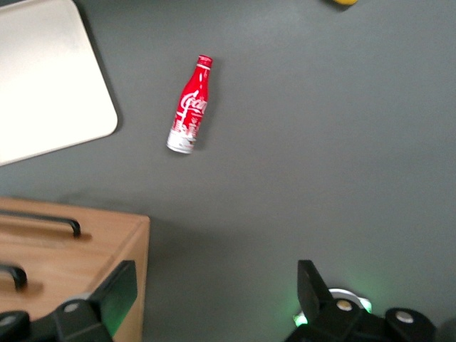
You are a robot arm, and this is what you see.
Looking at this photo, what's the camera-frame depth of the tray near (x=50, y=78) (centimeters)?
I'd say 54.9cm.
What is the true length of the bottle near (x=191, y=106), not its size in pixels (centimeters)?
Best guess, 19.1cm.
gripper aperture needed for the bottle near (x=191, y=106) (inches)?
Somewhere near 2.1in.
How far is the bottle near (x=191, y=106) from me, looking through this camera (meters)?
That's 0.520m.
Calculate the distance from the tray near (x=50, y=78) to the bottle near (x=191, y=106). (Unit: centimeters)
The distance is about 29.7cm.
